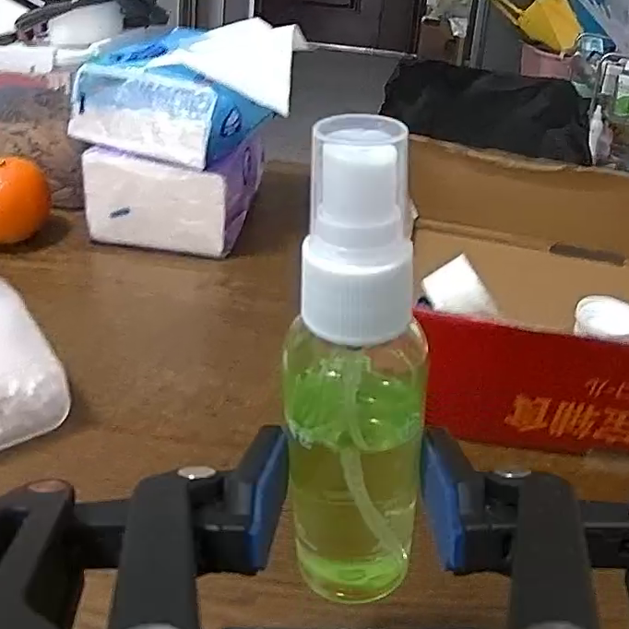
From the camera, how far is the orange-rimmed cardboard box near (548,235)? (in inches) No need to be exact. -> 20 inches.
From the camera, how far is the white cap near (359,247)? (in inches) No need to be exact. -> 5 inches.
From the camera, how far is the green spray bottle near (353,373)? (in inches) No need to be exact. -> 5 inches.
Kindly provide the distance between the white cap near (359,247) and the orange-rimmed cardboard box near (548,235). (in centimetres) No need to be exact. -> 41 centimetres.
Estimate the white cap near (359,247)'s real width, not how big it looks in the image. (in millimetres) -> 18 millimetres.
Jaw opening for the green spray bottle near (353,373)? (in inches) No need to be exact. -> 1 inch.
